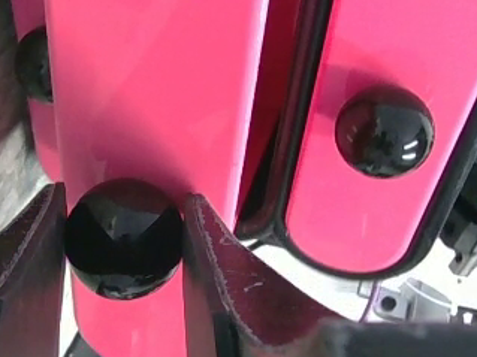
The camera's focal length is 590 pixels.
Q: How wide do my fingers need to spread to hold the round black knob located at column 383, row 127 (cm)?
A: 3.0 centimeters or so.
